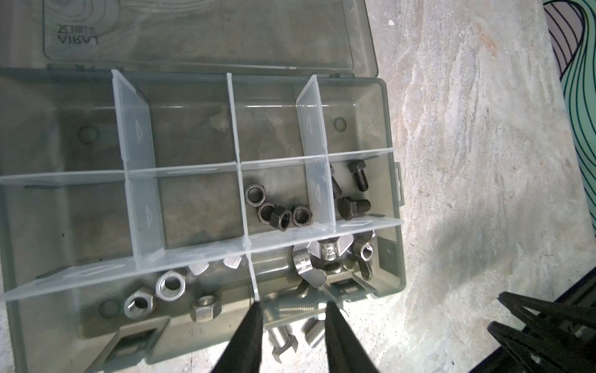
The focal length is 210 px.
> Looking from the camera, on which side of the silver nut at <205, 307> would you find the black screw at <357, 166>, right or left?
right
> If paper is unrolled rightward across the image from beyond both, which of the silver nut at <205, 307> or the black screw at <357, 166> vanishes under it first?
the silver nut
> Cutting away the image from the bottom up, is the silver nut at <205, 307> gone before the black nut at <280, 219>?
yes
